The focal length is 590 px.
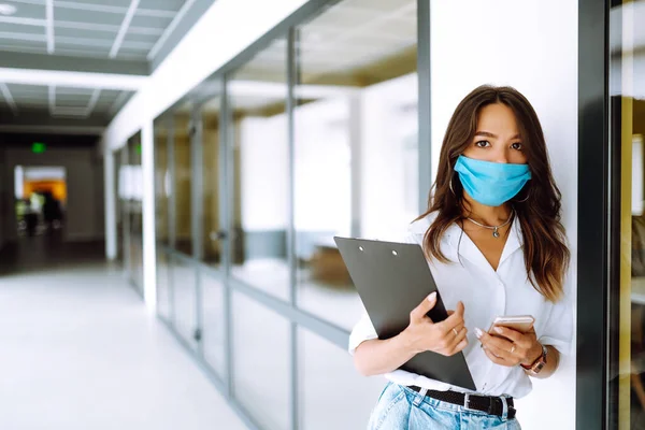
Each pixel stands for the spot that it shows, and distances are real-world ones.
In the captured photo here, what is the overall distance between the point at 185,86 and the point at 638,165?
5415 millimetres

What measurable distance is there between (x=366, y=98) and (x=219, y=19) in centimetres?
253

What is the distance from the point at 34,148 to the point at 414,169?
20.2 meters

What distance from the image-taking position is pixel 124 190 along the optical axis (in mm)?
12500

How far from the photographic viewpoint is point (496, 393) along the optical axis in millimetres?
1519

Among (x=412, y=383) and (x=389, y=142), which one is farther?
(x=389, y=142)

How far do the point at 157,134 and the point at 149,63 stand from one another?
0.97m

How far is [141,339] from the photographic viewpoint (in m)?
6.91

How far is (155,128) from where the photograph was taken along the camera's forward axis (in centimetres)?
819

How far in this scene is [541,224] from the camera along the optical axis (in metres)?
1.52

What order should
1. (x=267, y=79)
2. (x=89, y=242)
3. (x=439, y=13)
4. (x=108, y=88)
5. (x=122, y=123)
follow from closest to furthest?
(x=439, y=13)
(x=267, y=79)
(x=108, y=88)
(x=122, y=123)
(x=89, y=242)

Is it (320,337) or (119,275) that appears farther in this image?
(119,275)

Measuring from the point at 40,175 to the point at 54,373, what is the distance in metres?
27.5

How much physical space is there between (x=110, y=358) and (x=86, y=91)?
6021 mm

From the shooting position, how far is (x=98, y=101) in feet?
38.4

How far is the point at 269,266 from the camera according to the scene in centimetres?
412

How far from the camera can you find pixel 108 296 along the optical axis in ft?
32.2

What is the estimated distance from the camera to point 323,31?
3256 mm

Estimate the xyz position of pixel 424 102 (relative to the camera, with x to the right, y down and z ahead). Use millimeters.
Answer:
(383, -423, 2234)

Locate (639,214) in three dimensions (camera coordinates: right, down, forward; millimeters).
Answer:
(789, -1, 1478)

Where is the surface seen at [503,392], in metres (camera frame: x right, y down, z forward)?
(0.46, 0.46, 1.52)

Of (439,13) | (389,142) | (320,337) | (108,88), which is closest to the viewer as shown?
(439,13)

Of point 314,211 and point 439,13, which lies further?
point 314,211
